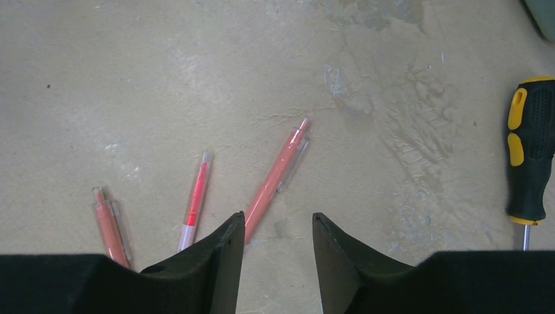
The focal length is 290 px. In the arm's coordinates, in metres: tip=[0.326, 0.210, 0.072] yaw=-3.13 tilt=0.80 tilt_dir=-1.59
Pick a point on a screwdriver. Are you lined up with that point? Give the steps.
Screwdriver: pixel (531, 123)
Spot straight below the gripper: (277, 195)
Error right in the picture ≈ 0.170 m
Error up in the picture ≈ 0.050 m
Picture right, in the arm's axes = (cos(yaw), sin(yaw)) = (cos(-3.13), sin(-3.13)) = (-1.000, -0.012)
Picture up, in the arm's axes = (-sin(yaw), cos(yaw)) = (0.012, -1.000)
Move = error right * picture right + error up * picture up = 0.170 * (-1.000, -0.012) + 0.050 * (0.012, -1.000) = (-0.169, -0.052) m
New position = tip + move = (0.326, 0.210) + (-0.169, -0.052) = (0.157, 0.158) m
Length of the move = sqrt((-0.169)^2 + (-0.052)^2) = 0.177 m
Lined up (within 0.02 m)? 0.177 >= 0.02, so no
